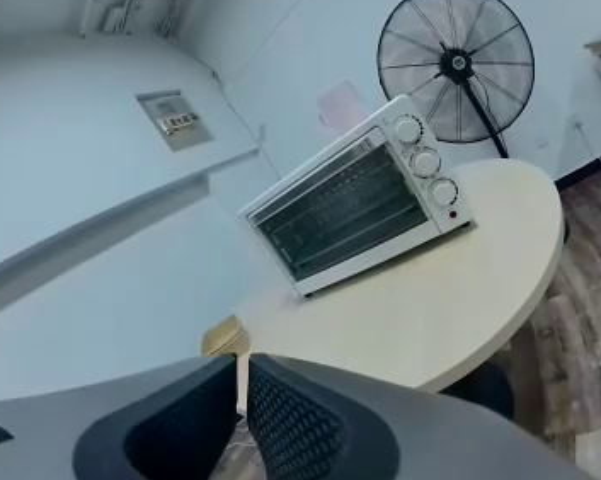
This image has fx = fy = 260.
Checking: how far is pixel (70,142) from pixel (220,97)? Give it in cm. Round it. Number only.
137
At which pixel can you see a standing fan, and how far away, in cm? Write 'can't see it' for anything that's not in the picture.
(453,67), 105 centimetres
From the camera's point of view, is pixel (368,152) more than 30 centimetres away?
Yes
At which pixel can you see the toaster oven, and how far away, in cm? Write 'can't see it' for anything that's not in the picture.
(360,200), 50 centimetres
